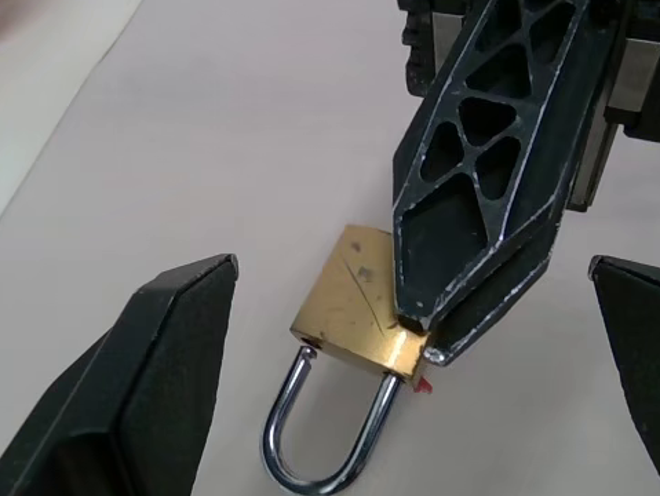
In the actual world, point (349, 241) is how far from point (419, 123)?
2.4 cm
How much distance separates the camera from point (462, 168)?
8.4 cm
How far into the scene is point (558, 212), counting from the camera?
8.4 cm
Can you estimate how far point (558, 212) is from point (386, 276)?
2.9 cm
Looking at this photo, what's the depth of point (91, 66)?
36.4 cm
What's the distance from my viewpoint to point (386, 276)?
8.8 cm
